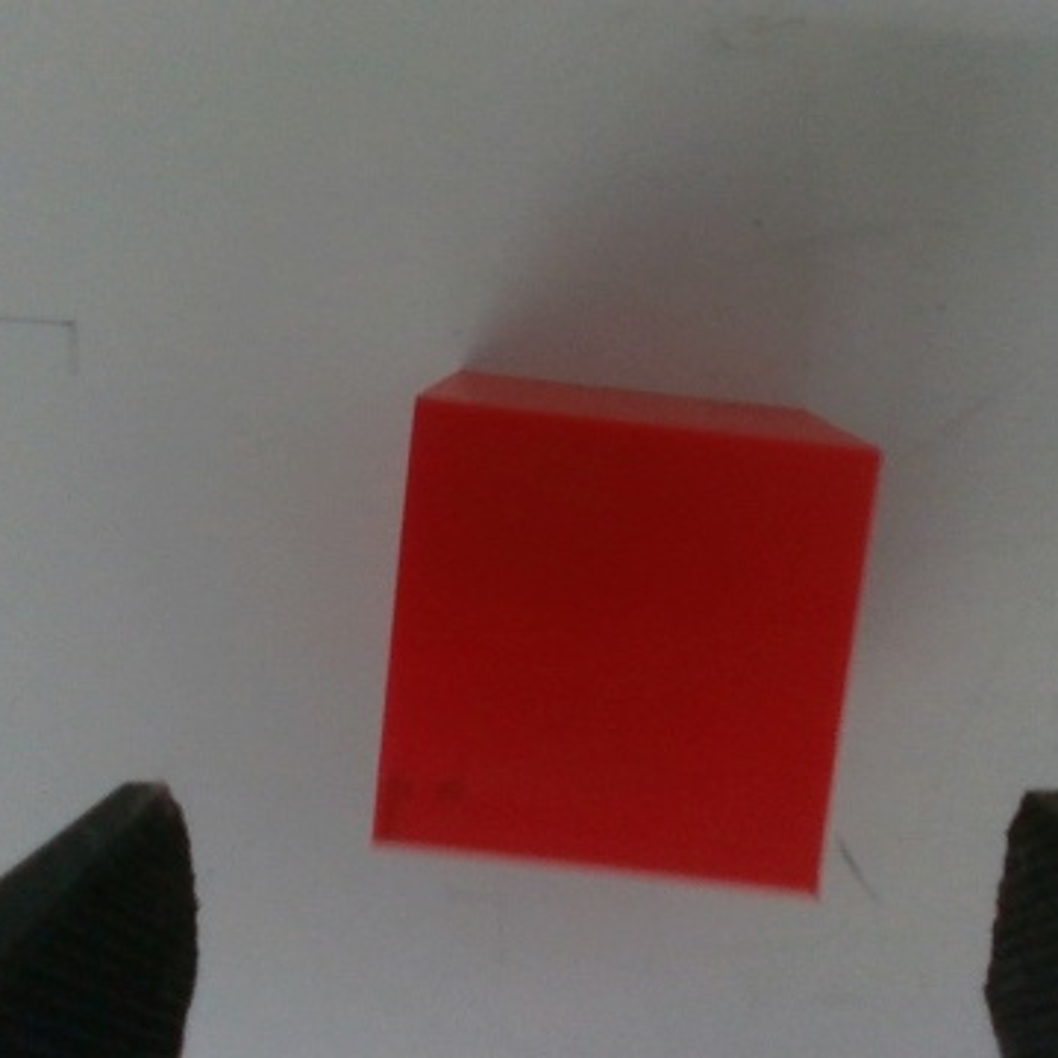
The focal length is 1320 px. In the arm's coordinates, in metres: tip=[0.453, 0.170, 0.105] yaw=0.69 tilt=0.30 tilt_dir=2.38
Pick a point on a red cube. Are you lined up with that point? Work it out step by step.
Red cube: pixel (636, 524)
Spot straight below the gripper: (584, 824)
Error right in the image: about 0.005 m
Error up in the image: about 0.032 m
Image right, in the arm's axes = (cos(yaw), sin(yaw)) = (cos(0.69), sin(0.69)) = (0.771, 0.637)
Image up, in the arm's axes = (-sin(yaw), cos(yaw)) = (-0.637, 0.771)
Move = error right * image right + error up * image up = 0.005 * (0.771, 0.637) + 0.032 * (-0.637, 0.771) = (-0.017, 0.028) m
Target = tip + move = (0.453, 0.170) + (-0.017, 0.028) = (0.436, 0.198) m
Distance to move = sqrt((-0.017)^2 + 0.028^2) = 0.033 m
Lined up (within 0.02 m)? 0.033 >= 0.02, so no
